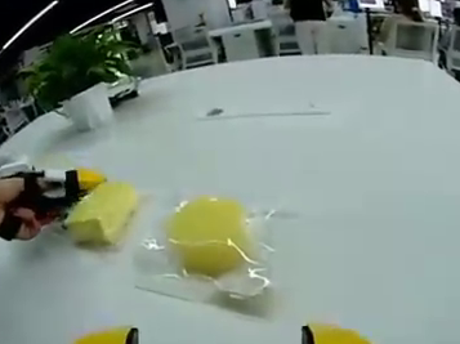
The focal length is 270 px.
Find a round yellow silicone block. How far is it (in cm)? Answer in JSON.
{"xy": [208, 231], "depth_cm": 25.5}
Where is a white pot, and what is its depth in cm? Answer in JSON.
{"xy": [86, 108], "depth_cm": 72.9}
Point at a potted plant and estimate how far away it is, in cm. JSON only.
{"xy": [67, 80], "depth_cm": 63.6}
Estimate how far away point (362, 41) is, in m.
2.32
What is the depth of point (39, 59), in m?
0.61
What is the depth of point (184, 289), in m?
0.26
